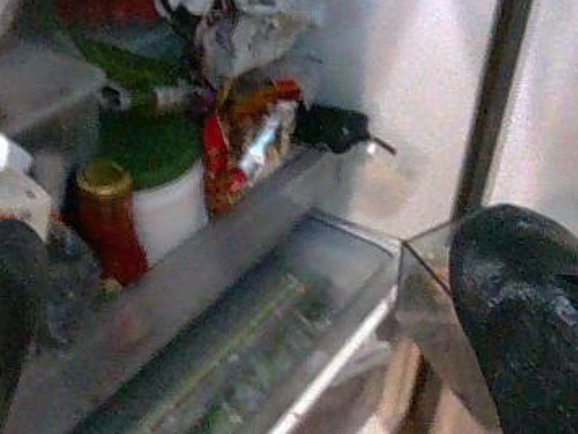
width of the red-lidded jar seen at 107,212? 4.1 centimeters
Which sits further from the lens, the red-lidded jar seen at 107,212 or the crisper drawer seen at 203,400? The crisper drawer
Along its longest axis, how long is the red-lidded jar seen at 107,212? 9.1 centimeters
